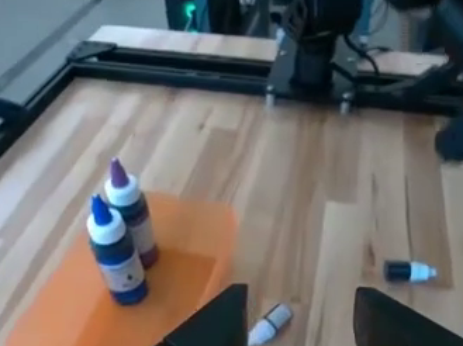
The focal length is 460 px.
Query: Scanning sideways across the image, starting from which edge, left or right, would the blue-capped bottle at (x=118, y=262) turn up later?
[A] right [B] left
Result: [A] right
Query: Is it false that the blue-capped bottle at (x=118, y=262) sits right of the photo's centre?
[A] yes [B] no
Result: [A] yes
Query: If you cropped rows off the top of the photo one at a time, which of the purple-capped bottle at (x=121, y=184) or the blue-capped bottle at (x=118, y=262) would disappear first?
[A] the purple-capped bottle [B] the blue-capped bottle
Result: [A] the purple-capped bottle
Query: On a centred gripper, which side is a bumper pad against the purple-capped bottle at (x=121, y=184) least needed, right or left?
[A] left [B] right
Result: [B] right
